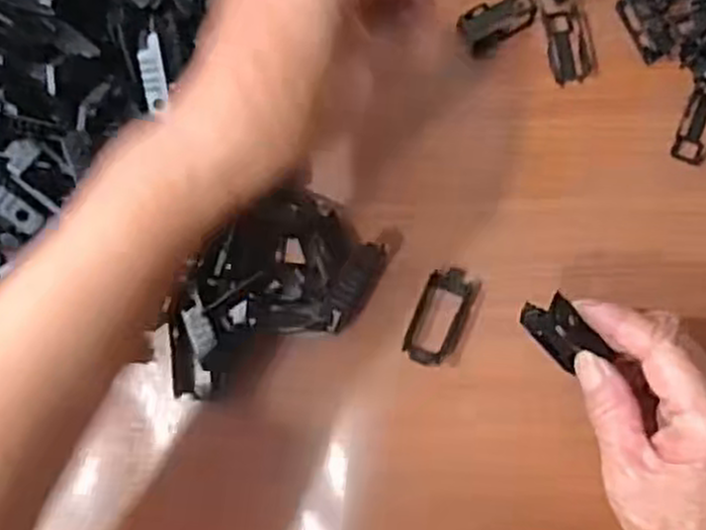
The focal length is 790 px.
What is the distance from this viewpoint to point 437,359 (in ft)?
1.283

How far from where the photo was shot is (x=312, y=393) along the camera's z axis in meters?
0.397

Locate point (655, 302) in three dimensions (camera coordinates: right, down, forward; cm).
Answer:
(15.2, 1.9, 38.1)

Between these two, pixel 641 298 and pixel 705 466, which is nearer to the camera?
pixel 705 466

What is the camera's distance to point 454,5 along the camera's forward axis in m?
0.426

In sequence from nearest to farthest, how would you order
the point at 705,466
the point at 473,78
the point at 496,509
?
the point at 705,466
the point at 496,509
the point at 473,78

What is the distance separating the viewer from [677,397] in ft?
1.002

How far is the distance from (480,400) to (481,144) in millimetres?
134

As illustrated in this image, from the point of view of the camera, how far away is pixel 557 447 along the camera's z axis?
1.239ft

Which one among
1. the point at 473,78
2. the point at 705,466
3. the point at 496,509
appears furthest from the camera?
the point at 473,78

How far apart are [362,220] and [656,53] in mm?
176

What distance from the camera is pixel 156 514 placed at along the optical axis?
391 millimetres

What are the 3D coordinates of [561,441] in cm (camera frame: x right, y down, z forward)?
(10.4, 8.8, 37.7)

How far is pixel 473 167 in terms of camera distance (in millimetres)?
412

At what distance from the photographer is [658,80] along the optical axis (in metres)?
0.402

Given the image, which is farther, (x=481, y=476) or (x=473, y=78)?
(x=473, y=78)

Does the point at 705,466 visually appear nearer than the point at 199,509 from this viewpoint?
Yes

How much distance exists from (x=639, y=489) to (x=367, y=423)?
13.6 centimetres

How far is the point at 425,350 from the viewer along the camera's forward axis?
39.2 centimetres

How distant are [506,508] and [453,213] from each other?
152 millimetres

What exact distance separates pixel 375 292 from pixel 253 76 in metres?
0.152

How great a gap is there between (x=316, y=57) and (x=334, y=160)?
0.128 meters

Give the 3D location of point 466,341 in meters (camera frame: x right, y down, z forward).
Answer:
(0.058, 0.039, 0.392)
